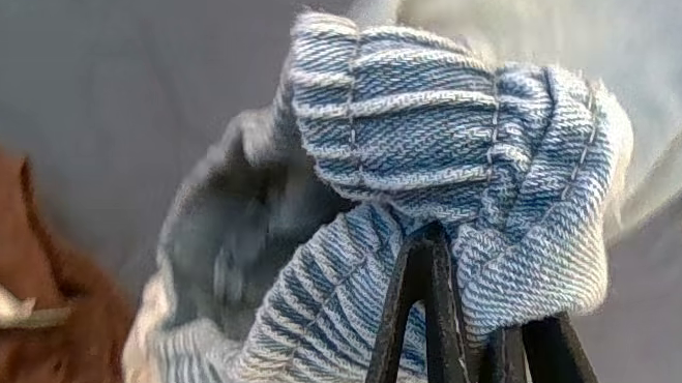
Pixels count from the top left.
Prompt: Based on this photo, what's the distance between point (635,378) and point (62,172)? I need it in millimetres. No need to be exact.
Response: 658 mm

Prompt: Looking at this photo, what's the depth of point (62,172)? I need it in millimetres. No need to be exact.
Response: 575 mm

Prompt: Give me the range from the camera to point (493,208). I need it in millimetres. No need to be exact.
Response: 112 mm

